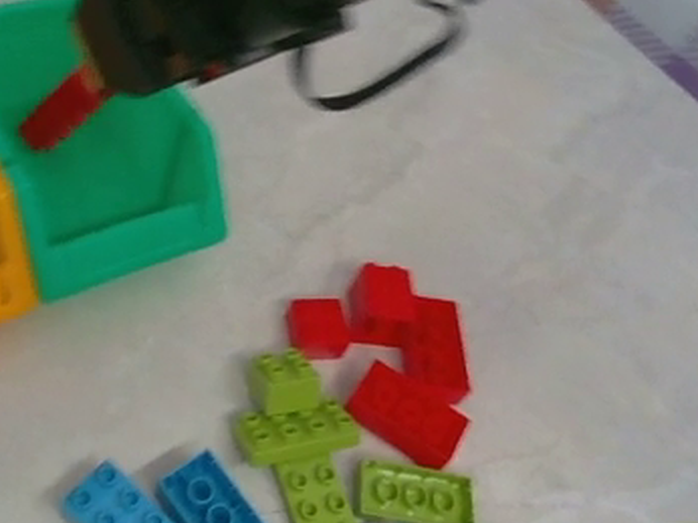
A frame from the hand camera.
(1) If the blue brick at column 200, row 493 were pushed sideways until it fit snugly against the red lego at column 392, row 406, which way would it travel in the photo, left or right?
Solution: right
(2) Would turning the camera right reduce the error in centring the blue brick at column 200, row 493?
Solution: no
(3) Taking the top-left corner as the origin, which would have the minimum y pixel coordinate, the red lego at column 392, row 406 or the blue brick at column 200, row 493?
Solution: the red lego
(4) If you slide a card upward over the picture from the bottom, which of the red lego at column 392, row 406 or the blue brick at column 200, row 493 disappears later?
Solution: the red lego
